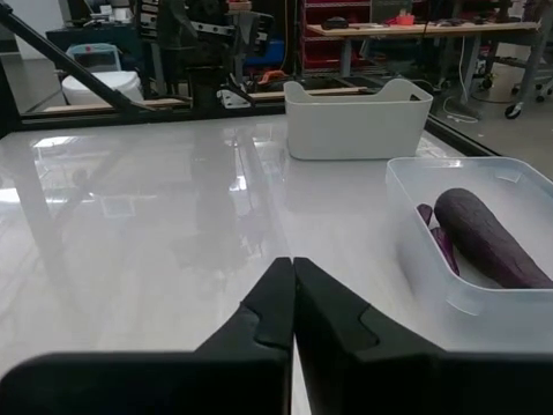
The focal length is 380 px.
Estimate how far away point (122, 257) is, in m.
0.345
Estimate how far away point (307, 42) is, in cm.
349.0
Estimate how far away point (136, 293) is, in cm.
30.4
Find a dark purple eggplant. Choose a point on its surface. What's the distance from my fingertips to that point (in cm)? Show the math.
Where the fingertips would meet: at (293, 273), depth ≈ 10.9 cm
Dark purple eggplant: at (483, 241), depth ≈ 29.7 cm
Forward = object depth − fingertip depth = 29.7 − 10.9 = 18.8 cm
Right of the fingertips ≈ 17.0 cm
Down from the fingertips ≈ 0.6 cm
Distance = √(forward² + right² + down²) = √(18.8² + 17.0² + 0.6²) = 25.4 cm
